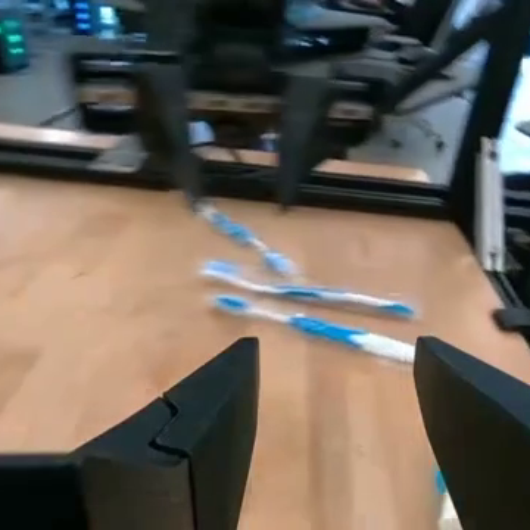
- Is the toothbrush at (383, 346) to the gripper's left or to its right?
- My answer: right.
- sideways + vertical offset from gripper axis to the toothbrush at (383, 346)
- Go 5.9 centimetres right and 12.3 centimetres down.
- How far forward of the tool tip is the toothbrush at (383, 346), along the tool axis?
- Still 22.4 centimetres.
